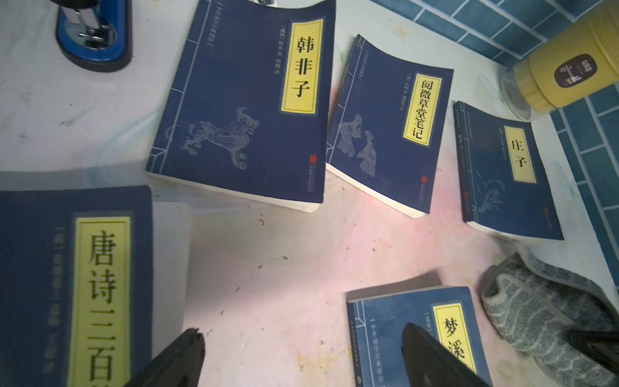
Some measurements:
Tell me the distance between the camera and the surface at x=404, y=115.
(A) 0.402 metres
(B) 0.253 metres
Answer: (B) 0.253 metres
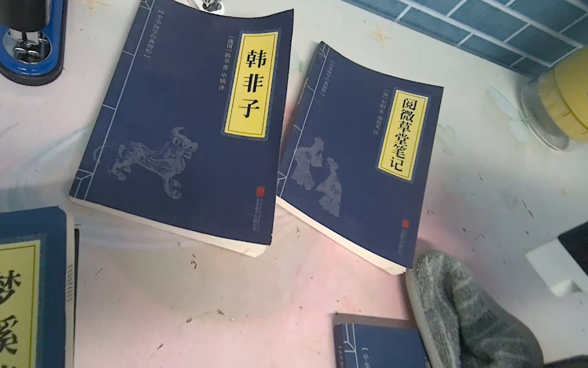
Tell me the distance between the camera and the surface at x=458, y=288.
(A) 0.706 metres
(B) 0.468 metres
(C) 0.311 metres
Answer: (C) 0.311 metres
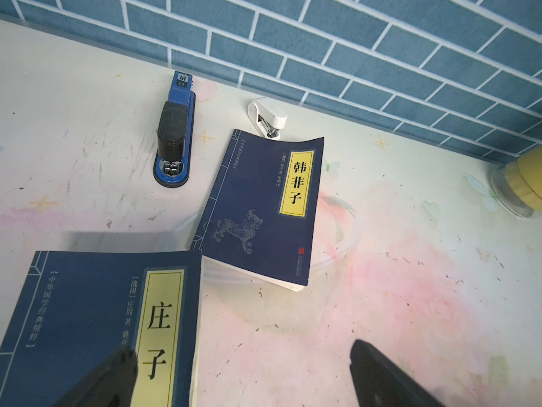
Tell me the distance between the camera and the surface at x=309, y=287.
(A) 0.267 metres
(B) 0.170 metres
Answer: (A) 0.267 metres
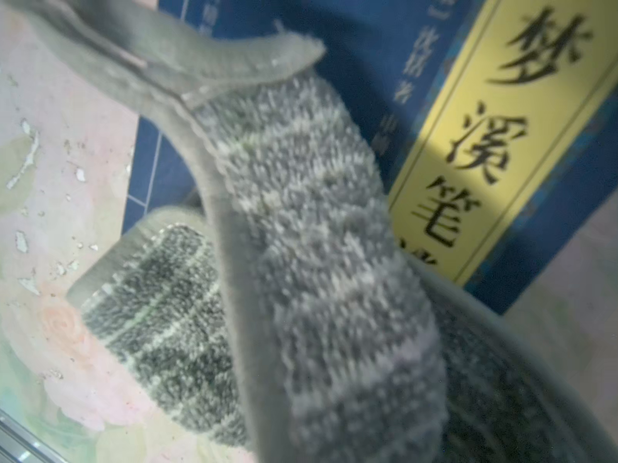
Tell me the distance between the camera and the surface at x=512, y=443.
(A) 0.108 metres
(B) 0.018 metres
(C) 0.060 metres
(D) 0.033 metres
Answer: (C) 0.060 metres
